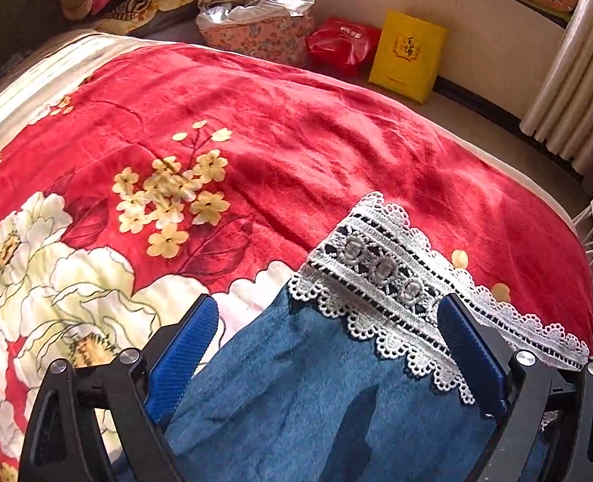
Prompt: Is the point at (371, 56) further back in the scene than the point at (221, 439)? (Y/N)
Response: Y

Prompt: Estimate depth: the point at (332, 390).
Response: 12.2 cm

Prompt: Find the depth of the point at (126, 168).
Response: 20.6 cm

